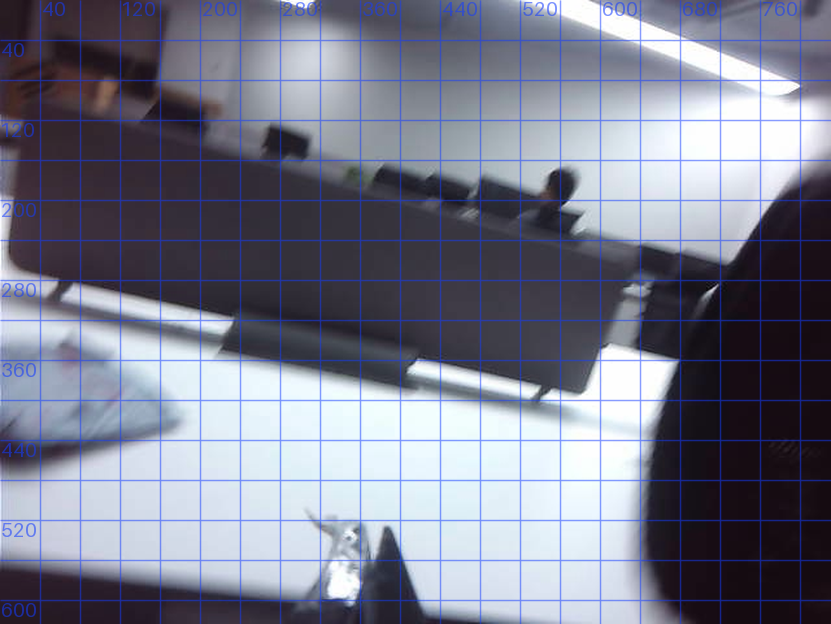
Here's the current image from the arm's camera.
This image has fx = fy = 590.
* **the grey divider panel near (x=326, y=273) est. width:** 0.295m
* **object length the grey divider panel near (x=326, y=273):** 1.232m
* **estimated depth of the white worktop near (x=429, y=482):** 0.832m
